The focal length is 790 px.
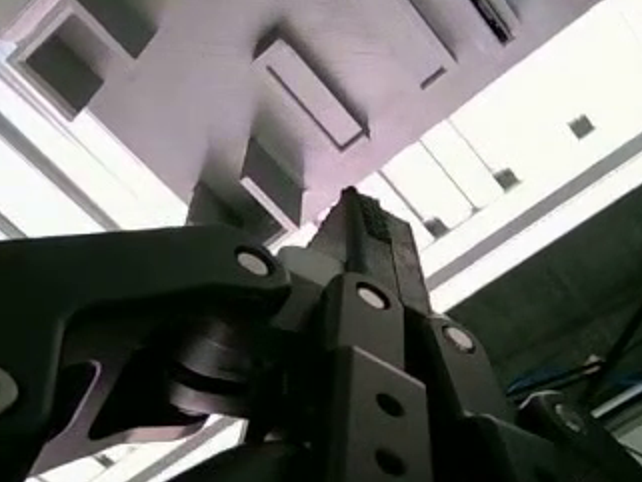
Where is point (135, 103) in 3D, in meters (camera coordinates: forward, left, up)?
(0.346, 0.081, 0.059)

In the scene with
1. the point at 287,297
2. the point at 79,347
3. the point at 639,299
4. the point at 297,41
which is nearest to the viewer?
the point at 79,347

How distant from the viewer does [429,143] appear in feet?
1.185

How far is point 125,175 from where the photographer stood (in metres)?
0.370

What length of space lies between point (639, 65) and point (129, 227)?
0.242m

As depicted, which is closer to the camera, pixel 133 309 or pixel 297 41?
pixel 133 309

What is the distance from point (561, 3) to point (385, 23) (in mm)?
72

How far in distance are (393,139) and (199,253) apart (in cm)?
25.2

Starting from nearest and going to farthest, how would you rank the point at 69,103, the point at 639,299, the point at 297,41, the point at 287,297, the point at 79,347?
the point at 79,347 < the point at 287,297 < the point at 69,103 < the point at 297,41 < the point at 639,299

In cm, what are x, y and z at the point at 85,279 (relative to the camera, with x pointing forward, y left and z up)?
(9.3, 2.8, -0.5)

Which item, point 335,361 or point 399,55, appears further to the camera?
point 399,55

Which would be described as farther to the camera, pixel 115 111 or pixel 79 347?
pixel 115 111

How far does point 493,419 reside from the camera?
10.0cm

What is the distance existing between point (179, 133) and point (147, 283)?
0.865ft

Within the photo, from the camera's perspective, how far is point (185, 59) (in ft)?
1.103

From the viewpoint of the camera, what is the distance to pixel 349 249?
14.5 cm

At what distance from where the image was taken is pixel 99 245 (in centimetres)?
10.0

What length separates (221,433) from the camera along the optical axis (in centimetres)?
44.4

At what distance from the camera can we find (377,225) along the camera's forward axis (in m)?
0.159

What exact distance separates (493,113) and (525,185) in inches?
1.55

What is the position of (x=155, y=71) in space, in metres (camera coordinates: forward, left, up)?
(0.339, 0.070, 0.072)

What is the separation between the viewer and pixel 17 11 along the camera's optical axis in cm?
19.2

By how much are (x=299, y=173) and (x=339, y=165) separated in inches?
0.73
